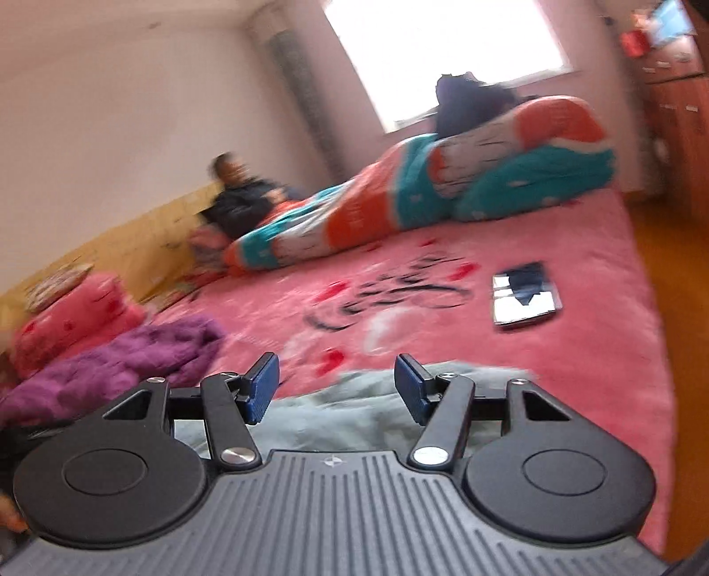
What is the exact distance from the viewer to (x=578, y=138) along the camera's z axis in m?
0.371

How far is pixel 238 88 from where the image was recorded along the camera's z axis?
7.316ft

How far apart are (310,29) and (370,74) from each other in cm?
69.6

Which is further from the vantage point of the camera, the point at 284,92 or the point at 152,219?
the point at 284,92

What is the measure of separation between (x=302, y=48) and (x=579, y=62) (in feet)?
6.819

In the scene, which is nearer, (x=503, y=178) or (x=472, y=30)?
(x=503, y=178)

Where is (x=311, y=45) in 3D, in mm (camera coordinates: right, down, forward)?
(-277, -1985, 2107)

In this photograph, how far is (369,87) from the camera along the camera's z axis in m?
2.062

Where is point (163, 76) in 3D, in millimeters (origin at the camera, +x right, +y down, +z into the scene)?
(-1362, -1618, 1804)

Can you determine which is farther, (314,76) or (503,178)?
(314,76)

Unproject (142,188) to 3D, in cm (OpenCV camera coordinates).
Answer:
(-131.3, -67.4, 176.7)

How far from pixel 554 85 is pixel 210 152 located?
226.6cm

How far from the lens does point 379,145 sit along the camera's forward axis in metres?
2.258

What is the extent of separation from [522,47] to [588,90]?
44.3 centimetres

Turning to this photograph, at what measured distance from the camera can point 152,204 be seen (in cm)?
181.6

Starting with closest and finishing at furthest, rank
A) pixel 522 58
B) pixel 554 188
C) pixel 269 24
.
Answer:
1. pixel 554 188
2. pixel 522 58
3. pixel 269 24

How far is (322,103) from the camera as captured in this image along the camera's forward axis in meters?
2.381

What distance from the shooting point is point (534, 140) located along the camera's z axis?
42.7 centimetres

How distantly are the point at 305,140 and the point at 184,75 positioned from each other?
1.187 metres

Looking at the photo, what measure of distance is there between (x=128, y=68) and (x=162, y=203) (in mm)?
1159

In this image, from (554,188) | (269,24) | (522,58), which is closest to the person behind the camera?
(554,188)

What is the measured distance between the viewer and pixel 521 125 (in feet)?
1.414

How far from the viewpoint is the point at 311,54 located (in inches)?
85.13
